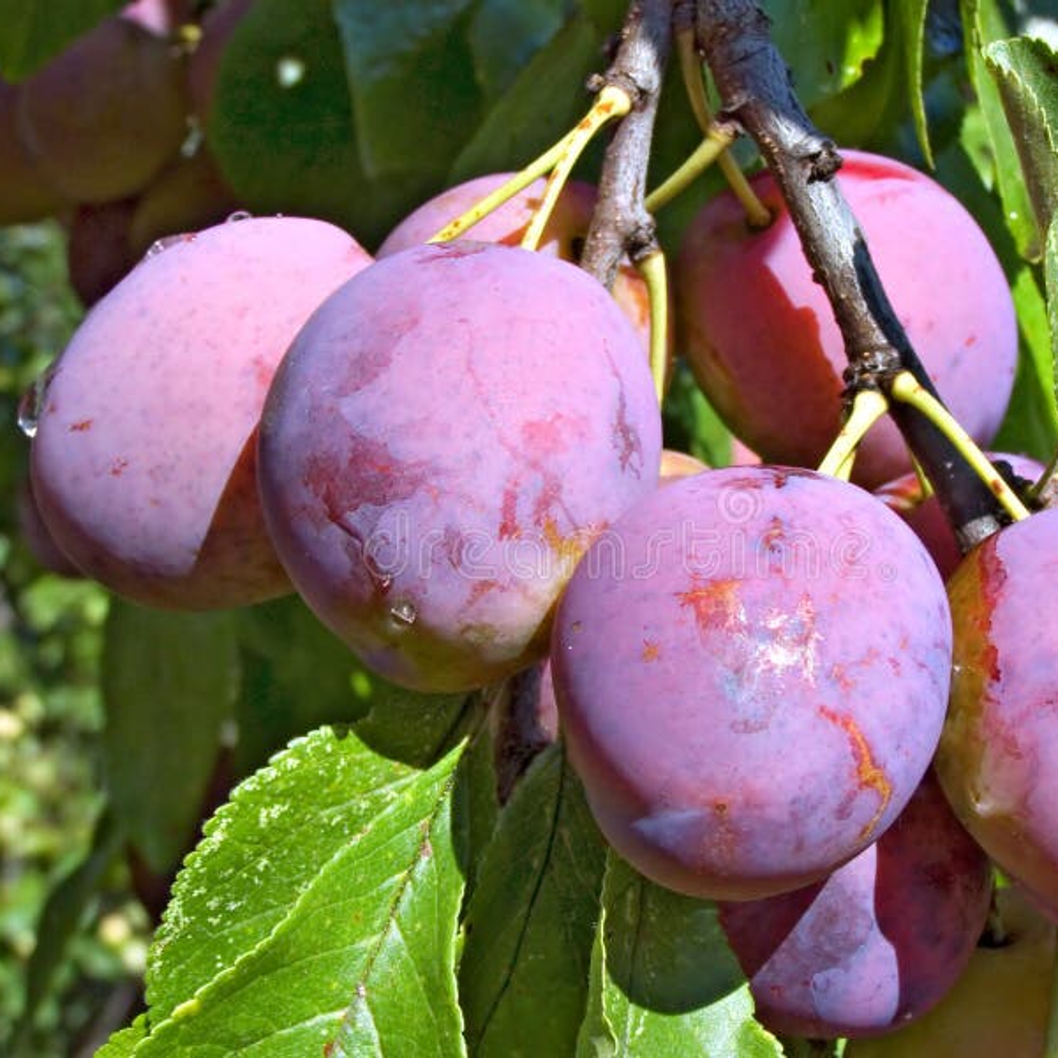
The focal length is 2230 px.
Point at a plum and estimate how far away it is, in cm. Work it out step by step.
Position in the image: (454, 454)
Edge pixels: (372, 665), (531, 256)
Span in pixels = √((531 − 372)² + (665 − 256)²) = 439 px
Actual span ≈ 4.7 cm
Depth = focal length × actual span ÷ span in pixels = 2230 × 4.7 ÷ 439 = 23.9 cm
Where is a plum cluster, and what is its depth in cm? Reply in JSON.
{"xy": [702, 586], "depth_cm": 23.0}
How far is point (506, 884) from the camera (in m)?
0.28
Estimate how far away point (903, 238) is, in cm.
29.0
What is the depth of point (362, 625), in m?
0.24
